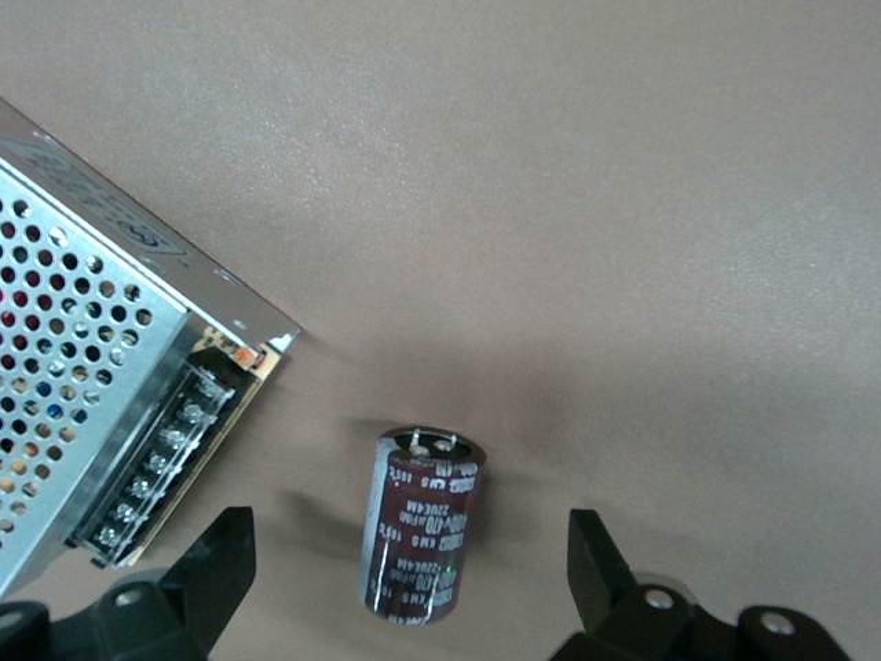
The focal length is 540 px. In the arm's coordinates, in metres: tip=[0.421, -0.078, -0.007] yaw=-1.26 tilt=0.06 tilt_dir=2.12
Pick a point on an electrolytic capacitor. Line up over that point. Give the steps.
Electrolytic capacitor: pixel (417, 528)
Spot straight below the gripper: (411, 538)
Error right in the picture ≈ 0.005 m
Error up in the picture ≈ 0.015 m
Picture right, in the arm's axes = (cos(yaw), sin(yaw)) = (cos(-1.26), sin(-1.26)) = (0.306, -0.952)
Picture up, in the arm's axes = (-sin(yaw), cos(yaw)) = (0.952, 0.306)
Move = error right × picture right + error up × picture up = 0.005 × (0.306, -0.952) + 0.015 × (0.952, 0.306) = (0.016, 0.000) m
New position = tip + move = (0.421, -0.078) + (0.016, 0.000) = (0.437, -0.078) m
Length of the move = √(0.016² + 0.000²) = 0.016 m
Lined up before moving (within 0.02 m)? 0.016 < 0.02, so yes
